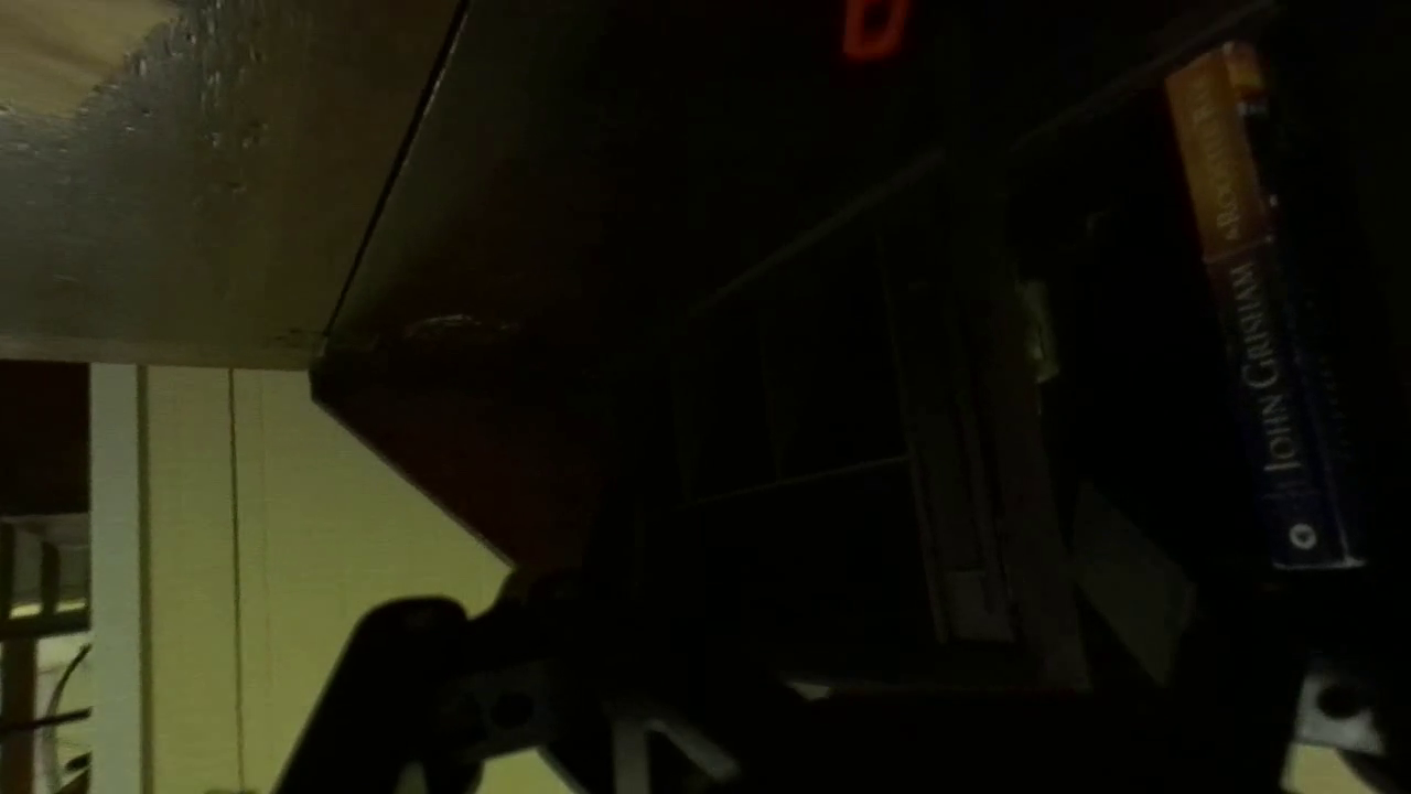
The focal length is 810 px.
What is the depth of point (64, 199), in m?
0.32
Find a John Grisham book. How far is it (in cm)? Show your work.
Position in the image: (1266, 301)
Endpoints: (1210, 52), (1325, 568)
Span in pixels = √((1325 − 1210)² + (568 − 52)²) = 529 px
Physical span ≈ 18.5 cm
Depth = focal length × physical span / span in pixels = 810 × 18.5 / 529 = 28.3 cm
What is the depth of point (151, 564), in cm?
93.0
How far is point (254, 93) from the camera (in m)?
0.27
